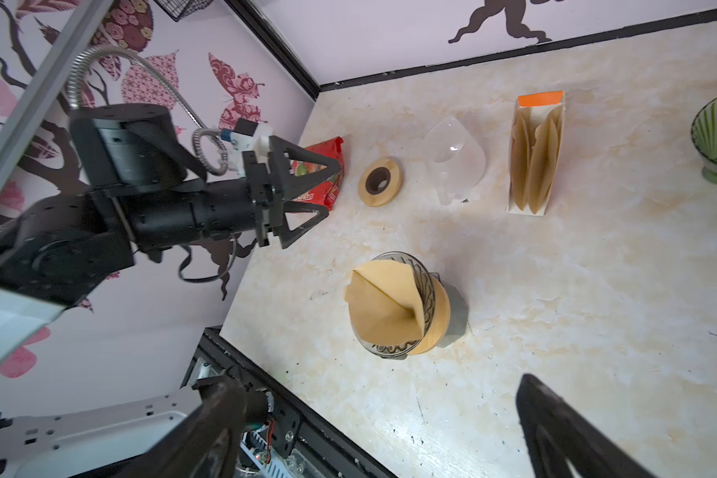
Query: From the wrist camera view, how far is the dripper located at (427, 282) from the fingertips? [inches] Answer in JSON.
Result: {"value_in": 8.3}
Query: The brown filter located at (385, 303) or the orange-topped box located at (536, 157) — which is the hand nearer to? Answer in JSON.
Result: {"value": "brown filter"}
